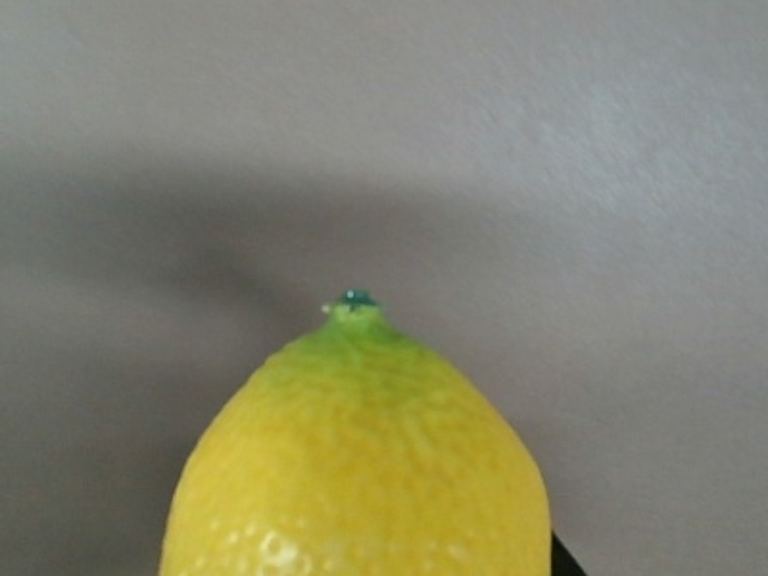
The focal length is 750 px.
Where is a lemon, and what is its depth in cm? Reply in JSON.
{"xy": [356, 567], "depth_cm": 9.4}
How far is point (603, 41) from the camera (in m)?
0.214
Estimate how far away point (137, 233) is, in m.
0.222
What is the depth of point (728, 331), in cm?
22.2
